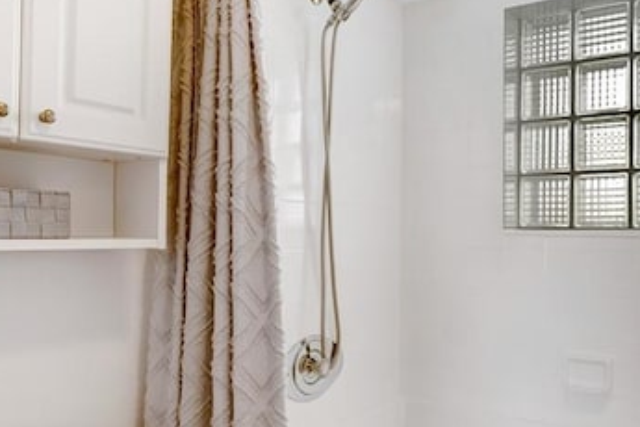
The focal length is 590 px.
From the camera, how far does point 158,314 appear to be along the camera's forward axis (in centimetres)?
152

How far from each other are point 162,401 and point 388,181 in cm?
118

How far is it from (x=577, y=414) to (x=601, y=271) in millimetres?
494

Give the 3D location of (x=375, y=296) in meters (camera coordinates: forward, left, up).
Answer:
(2.21, -0.22, -0.31)

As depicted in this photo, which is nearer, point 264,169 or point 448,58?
point 264,169

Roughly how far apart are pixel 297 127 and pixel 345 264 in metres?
0.51

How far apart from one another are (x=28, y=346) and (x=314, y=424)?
36.0 inches

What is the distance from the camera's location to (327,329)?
1.99 metres

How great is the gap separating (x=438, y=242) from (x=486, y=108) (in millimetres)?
534

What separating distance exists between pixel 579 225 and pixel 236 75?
129 cm

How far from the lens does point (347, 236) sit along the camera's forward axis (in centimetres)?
210

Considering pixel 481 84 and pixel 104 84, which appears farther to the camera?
pixel 481 84

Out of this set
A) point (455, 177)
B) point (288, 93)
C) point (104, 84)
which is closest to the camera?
point (104, 84)

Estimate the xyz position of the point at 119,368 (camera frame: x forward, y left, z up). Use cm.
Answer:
(152, 48, -38)

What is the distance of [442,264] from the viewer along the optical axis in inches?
88.2

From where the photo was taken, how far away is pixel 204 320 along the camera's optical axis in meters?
1.43

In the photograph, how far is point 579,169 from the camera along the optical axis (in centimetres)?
199

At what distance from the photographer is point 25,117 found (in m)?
1.19

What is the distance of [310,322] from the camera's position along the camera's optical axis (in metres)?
1.95

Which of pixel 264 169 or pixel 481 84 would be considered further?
pixel 481 84

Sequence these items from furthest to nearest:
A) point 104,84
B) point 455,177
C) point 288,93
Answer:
point 455,177
point 288,93
point 104,84

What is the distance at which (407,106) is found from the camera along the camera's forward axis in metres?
2.35

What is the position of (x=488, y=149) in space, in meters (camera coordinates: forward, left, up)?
(2.15, -0.63, 0.24)
